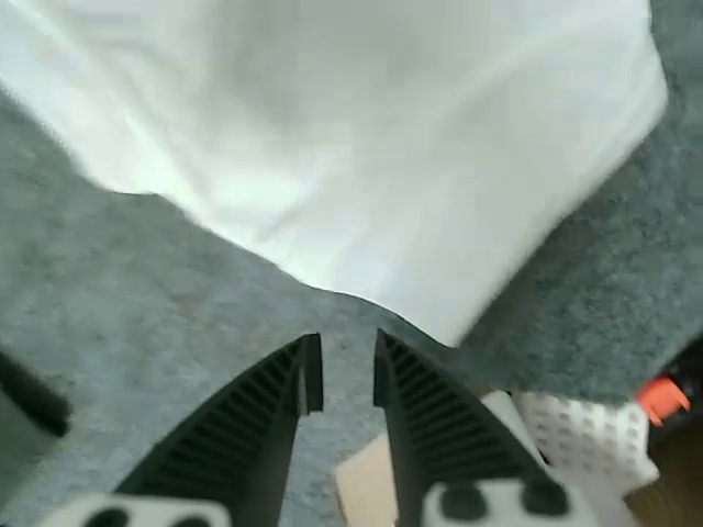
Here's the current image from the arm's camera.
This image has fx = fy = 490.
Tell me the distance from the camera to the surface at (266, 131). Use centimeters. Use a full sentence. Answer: The picture puts the surface at (266, 131) at a depth of 17 cm.
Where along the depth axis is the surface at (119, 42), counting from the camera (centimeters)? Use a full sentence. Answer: The distance between the camera and the surface at (119, 42) comes out to 16 cm.
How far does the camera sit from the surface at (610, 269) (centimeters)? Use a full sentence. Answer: Looking through the camera, the surface at (610, 269) is about 19 cm away.
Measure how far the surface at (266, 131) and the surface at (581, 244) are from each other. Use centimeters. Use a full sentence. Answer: A string stretched from the surface at (266, 131) to the surface at (581, 244) would measure 12 cm.
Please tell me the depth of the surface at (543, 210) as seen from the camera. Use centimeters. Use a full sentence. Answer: The picture puts the surface at (543, 210) at a depth of 18 cm.
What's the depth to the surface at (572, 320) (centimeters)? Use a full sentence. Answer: The camera sees the surface at (572, 320) at a depth of 20 cm.
